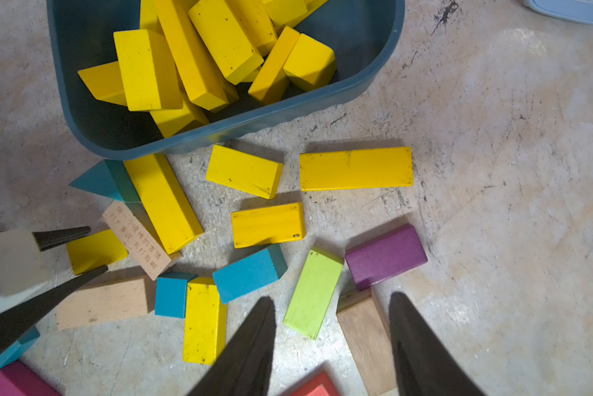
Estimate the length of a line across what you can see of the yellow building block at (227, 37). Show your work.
True size: about 3.0 cm
Edges: (208, 49), (243, 27)
Apparent size = sqrt((243 - 208)^2 + (49 - 27)^2) = 41 px
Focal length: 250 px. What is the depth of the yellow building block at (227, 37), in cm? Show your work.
Depth = focal length * true size / apparent size = 250 * 3.0 / 41 = 18.3 cm
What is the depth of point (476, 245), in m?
0.206
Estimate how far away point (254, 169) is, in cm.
21.4
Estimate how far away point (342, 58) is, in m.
0.224
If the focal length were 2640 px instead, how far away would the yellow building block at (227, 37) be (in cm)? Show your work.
Depth = focal length * true size / apparent size = 2640 * 3.0 / 41 = 193.2 cm
